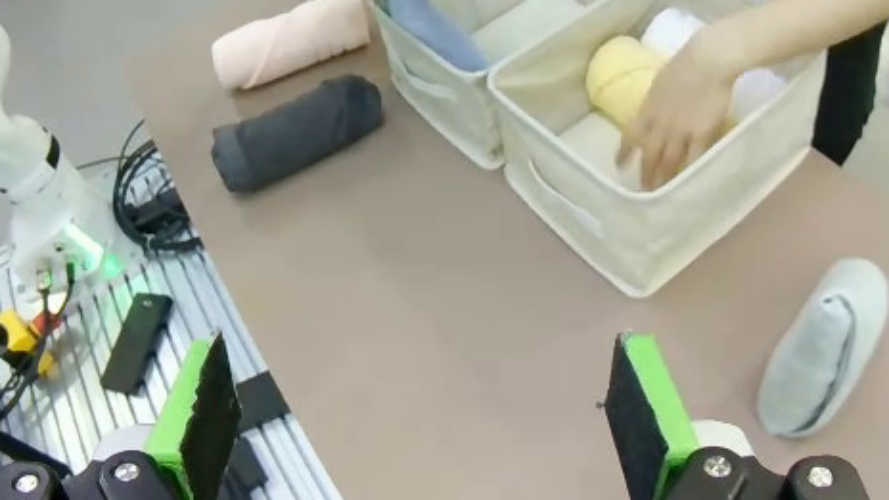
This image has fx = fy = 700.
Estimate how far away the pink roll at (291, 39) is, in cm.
94.1
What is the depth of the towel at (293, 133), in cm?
81.8
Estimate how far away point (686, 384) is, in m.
0.55
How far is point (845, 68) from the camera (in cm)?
76.3
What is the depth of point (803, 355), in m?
0.41
